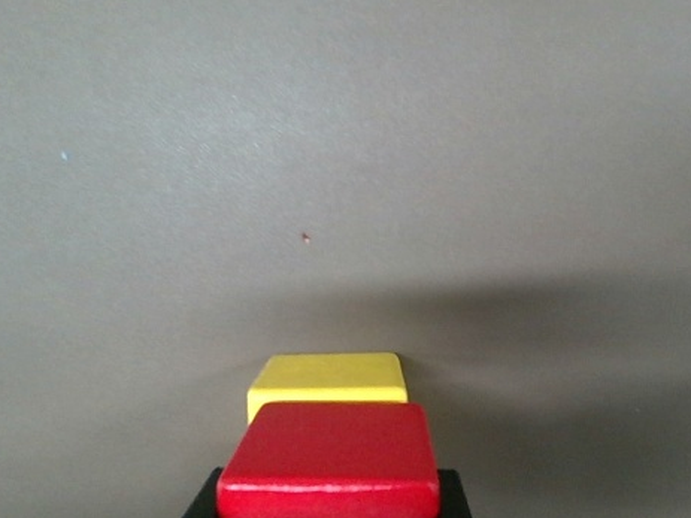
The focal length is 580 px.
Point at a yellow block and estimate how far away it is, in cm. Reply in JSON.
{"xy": [327, 376], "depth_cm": 19.1}
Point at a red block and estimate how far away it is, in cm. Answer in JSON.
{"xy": [330, 515], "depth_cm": 12.9}
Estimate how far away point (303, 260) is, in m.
0.221
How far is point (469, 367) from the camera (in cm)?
22.6
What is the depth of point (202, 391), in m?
0.226
